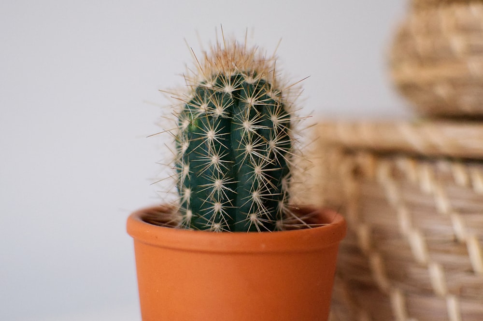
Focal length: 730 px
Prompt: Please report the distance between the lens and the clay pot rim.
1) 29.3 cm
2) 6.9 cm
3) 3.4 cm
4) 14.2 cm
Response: 1)

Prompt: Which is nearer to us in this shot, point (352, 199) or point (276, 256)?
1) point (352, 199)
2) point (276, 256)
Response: 2)

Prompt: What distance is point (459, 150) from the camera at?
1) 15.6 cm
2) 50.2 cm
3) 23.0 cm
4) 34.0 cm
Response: 4)

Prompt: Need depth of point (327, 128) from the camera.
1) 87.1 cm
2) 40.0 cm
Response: 2)

